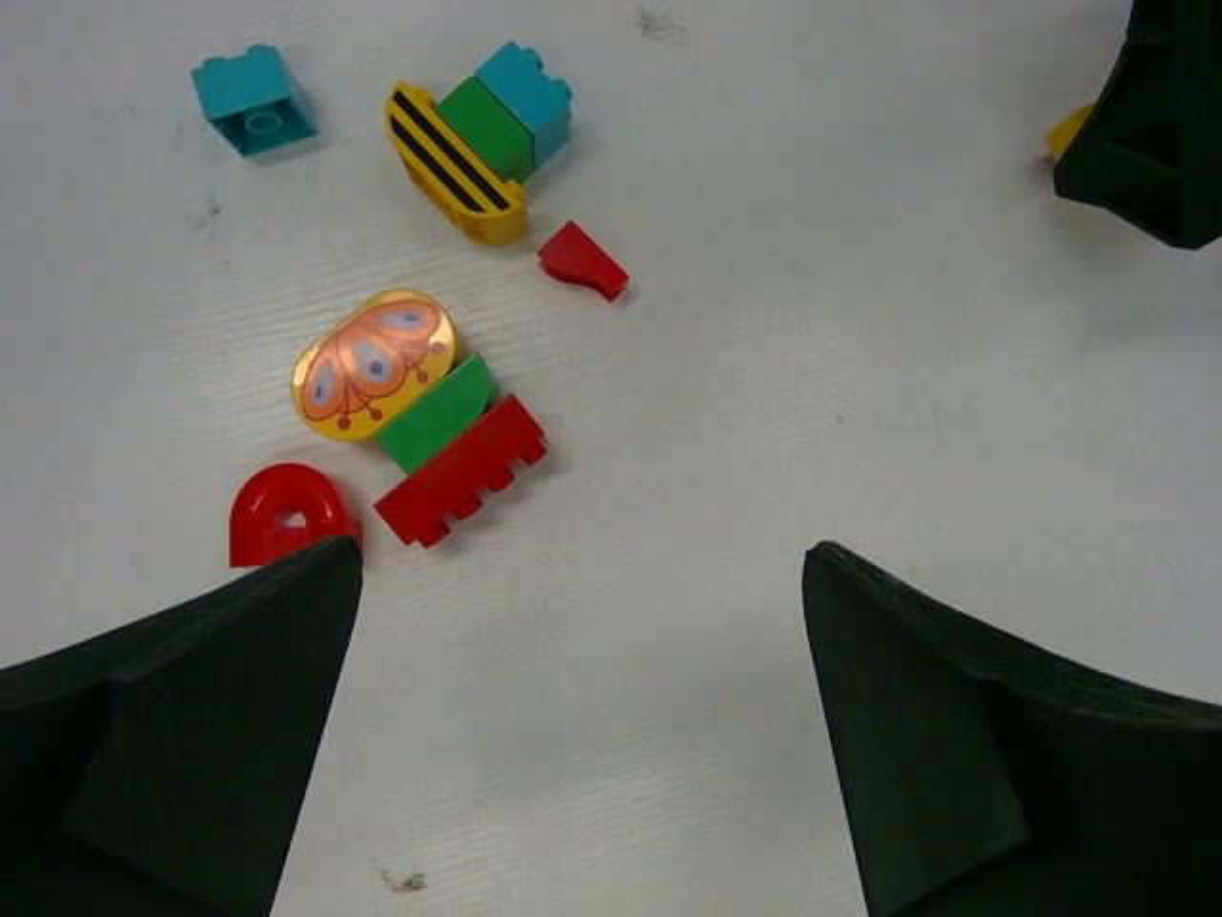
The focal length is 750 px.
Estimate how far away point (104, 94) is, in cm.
29.1
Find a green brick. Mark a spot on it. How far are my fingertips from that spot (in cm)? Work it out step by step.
Where the fingertips would meet: at (575, 554), depth ≈ 14.9 cm
Green brick: at (468, 109), depth ≈ 26.7 cm
Ahead = object depth − fingertip depth = 26.7 − 14.9 = 11.8 cm
Right of the fingertips ≈ -4.3 cm
Down from the fingertips ≈ -14.7 cm
Straight-line distance = √(ahead² + right² + down²) = √(11.8² + (-4.3)² + (-14.7)²) = 19.3 cm
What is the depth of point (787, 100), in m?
0.306
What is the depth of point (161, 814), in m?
0.084
